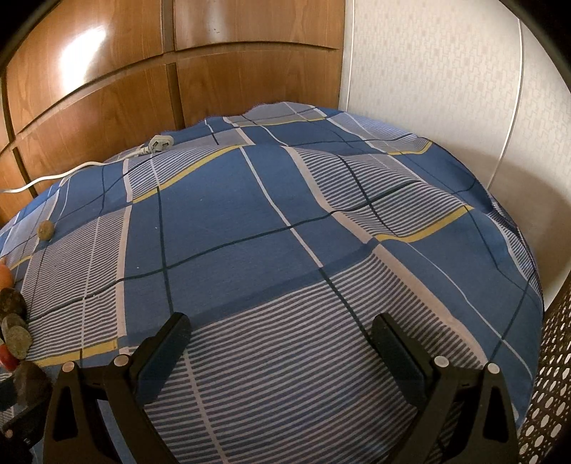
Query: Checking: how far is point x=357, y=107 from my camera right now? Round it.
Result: 43 centimetres
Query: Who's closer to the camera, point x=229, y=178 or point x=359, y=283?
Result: point x=359, y=283
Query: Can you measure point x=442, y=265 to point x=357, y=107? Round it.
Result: 48 centimetres
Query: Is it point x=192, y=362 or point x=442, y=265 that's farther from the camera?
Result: point x=442, y=265
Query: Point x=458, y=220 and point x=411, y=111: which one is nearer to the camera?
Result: point x=458, y=220
